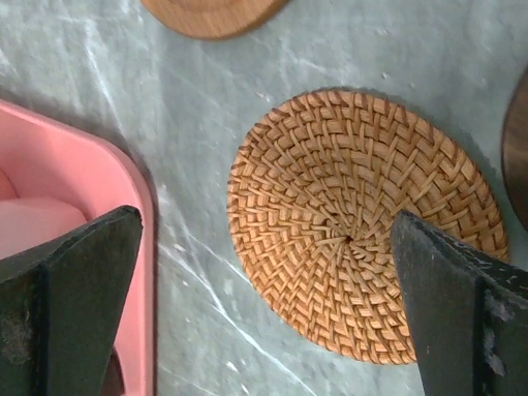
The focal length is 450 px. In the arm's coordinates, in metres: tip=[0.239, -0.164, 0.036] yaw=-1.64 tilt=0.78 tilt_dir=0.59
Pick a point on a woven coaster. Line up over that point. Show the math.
Woven coaster: pixel (367, 222)
Spot straight below the gripper: (299, 193)
Gap right in the picture ~ 0.026 m
Gap up in the picture ~ -0.005 m
Picture right, in the arm's axes = (cos(yaw), sin(yaw)) = (cos(-1.64), sin(-1.64)) = (-0.069, -0.998)
Picture up, in the arm's axes = (-sin(yaw), cos(yaw)) = (0.998, -0.069)
Move = gap right * picture right + gap up * picture up = 0.026 * (-0.069, -0.998) + (-0.005) * (0.998, -0.069) = (-0.007, -0.026) m
Goal = tip + move = (0.239, -0.164) + (-0.007, -0.026) = (0.232, -0.190) m
Distance to move = sqrt((-0.007)**2 + (-0.026)**2) = 0.027 m
Lined up to begin with (within 0.02 m)? 0.027 >= 0.02, so no
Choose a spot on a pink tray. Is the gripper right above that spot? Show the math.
Pink tray: pixel (93, 160)
Spot straight below the gripper: (299, 193)
Gap right in the picture ~ -0.126 m
Gap up in the picture ~ -0.008 m (measured parallel to the ground, though from here the point appears above the landing spot)
Picture right, in the arm's axes = (cos(yaw), sin(yaw)) = (cos(-1.64), sin(-1.64)) = (-0.069, -0.998)
Picture up, in the arm's axes = (-sin(yaw), cos(yaw)) = (0.998, -0.069)
Move = gap right * picture right + gap up * picture up = -0.126 * (-0.069, -0.998) + (-0.008) * (0.998, -0.069) = (0.001, 0.126) m
Goal = tip + move = (0.239, -0.164) + (0.001, 0.126) = (0.240, -0.038) m
Distance to move = sqrt(0.001**2 + 0.126**2) = 0.126 m
Lined up (within 0.02 m)? 0.126 >= 0.02, so no
